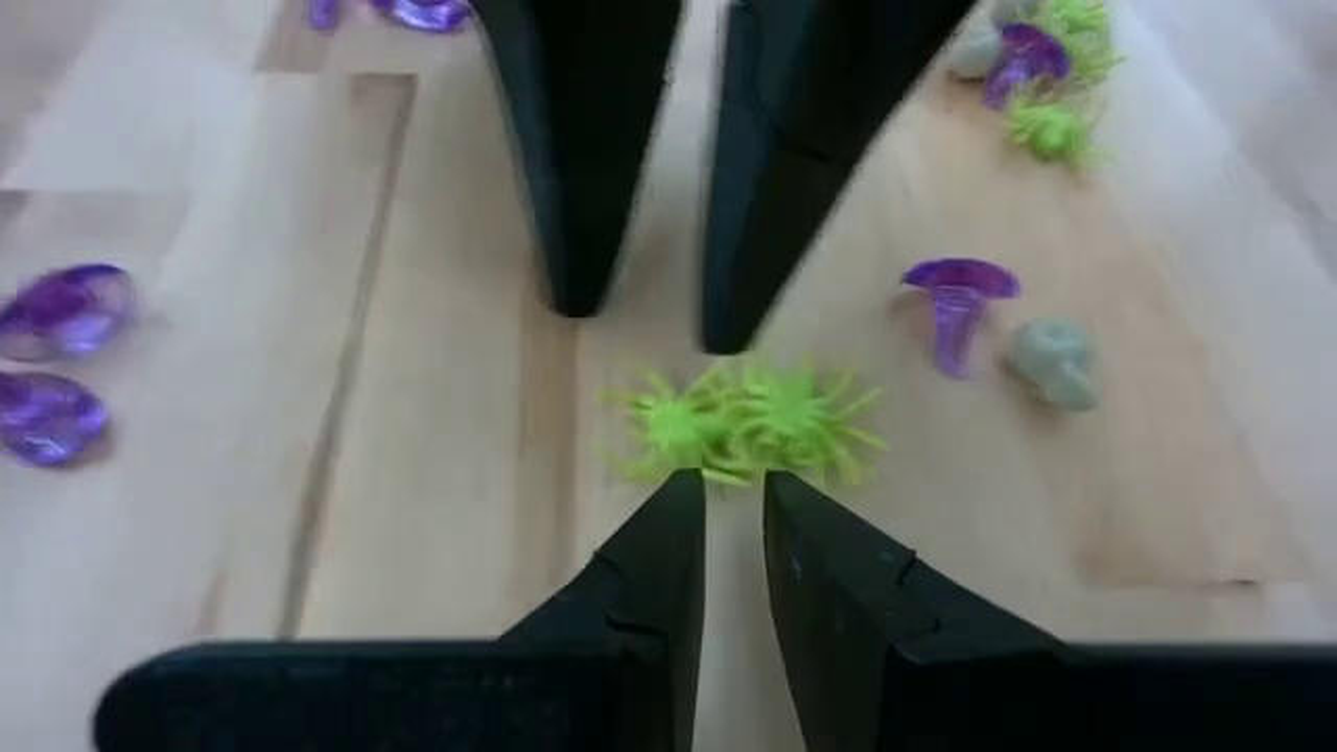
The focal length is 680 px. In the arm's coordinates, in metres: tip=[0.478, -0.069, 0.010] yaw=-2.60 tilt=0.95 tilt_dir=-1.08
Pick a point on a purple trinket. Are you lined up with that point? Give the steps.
Purple trinket: pixel (959, 303)
Going straight down, the gripper lands at: (729, 526)
Offset right in the picture ≈ 0.052 m
Offset up in the picture ≈ 0.050 m
Picture right, in the arm's axes = (cos(yaw), sin(yaw)) = (cos(-2.60), sin(-2.60)) = (-0.857, -0.516)
Picture up, in the arm's axes = (-sin(yaw), cos(yaw)) = (0.516, -0.857)
Move = offset right × picture right + offset up × picture up = 0.052 × (-0.857, -0.516) + 0.050 × (0.516, -0.857) = (-0.019, -0.070) m
New position = tip + move = (0.478, -0.069) + (-0.019, -0.070) = (0.459, -0.139) m
Distance to move = √((-0.019)² + (-0.070)²) = 0.073 m
Lined up (within 0.02 m)? 0.073 ≥ 0.02, so no
